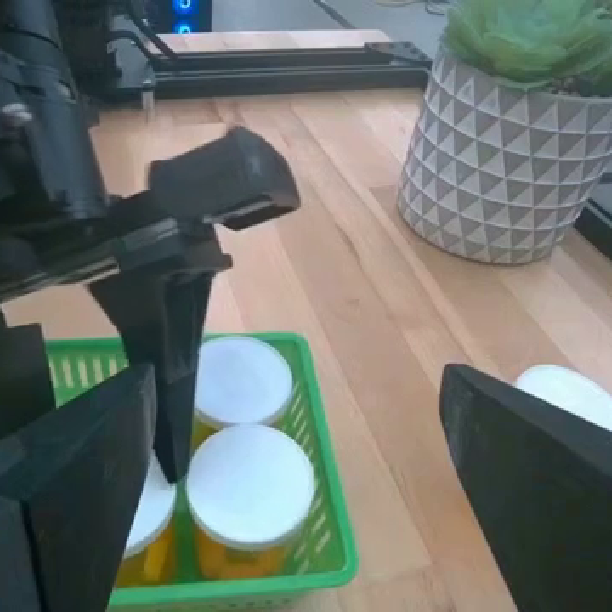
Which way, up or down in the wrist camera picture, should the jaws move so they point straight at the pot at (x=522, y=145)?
Per the wrist feed, pointing the jaws at the pot at (x=522, y=145) needs a move up.
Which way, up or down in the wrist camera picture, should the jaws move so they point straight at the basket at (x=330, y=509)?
Per the wrist feed, pointing the jaws at the basket at (x=330, y=509) needs a move down.
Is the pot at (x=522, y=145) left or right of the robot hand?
In this image, the pot at (x=522, y=145) sits on the gripper's right.
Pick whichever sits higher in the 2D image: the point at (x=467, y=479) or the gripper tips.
In the 2D image, the gripper tips appear higher than the point at (x=467, y=479).
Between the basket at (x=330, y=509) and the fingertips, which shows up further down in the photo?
The basket at (x=330, y=509) is further down in the photo.
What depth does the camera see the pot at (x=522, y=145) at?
The estimated depth of the pot at (x=522, y=145) from the camera is 33.4 cm.
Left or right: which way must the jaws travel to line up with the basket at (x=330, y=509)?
To center on the basket at (x=330, y=509), the arm must translate right.
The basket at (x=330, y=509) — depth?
The camera is separated from the basket at (x=330, y=509) by 19.6 cm.
